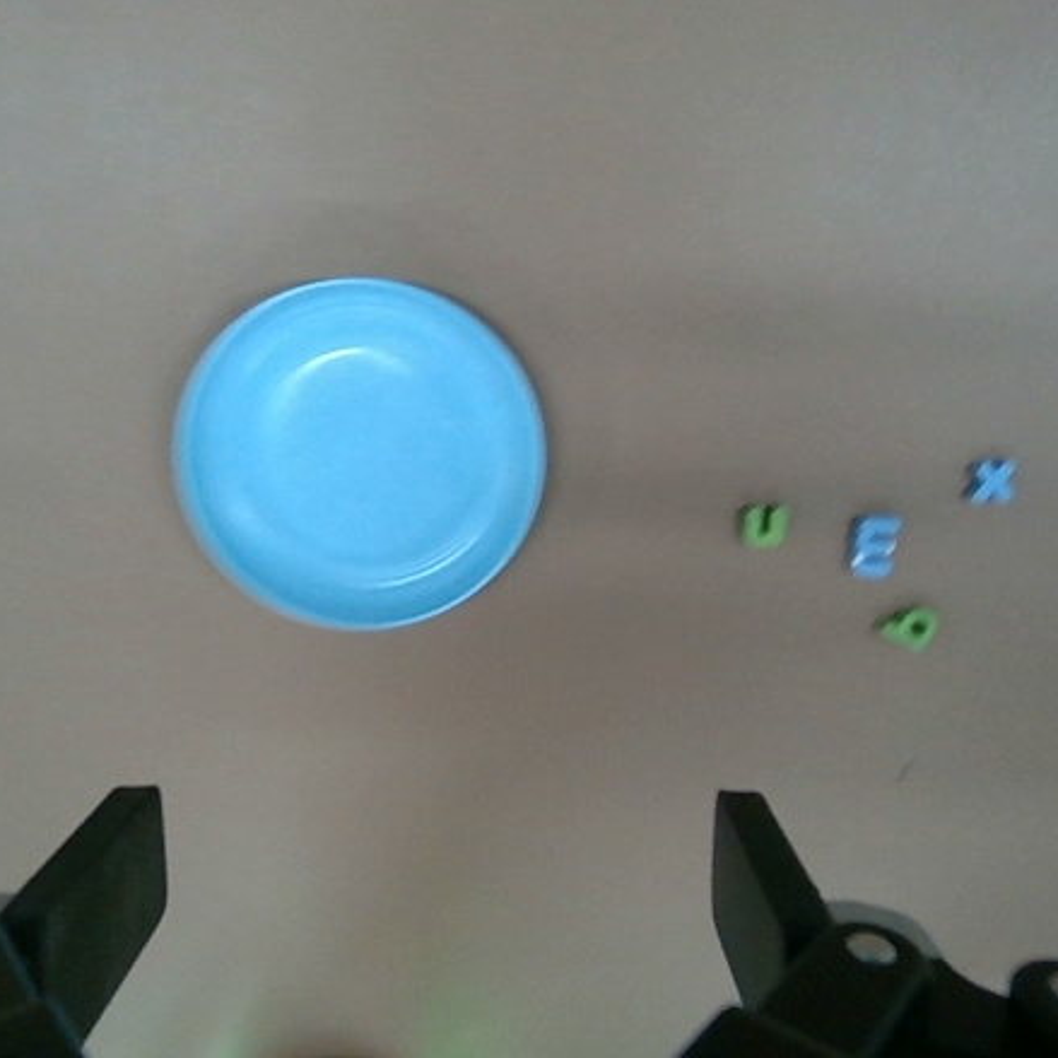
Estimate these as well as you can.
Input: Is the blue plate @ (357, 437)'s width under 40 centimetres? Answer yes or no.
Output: Yes
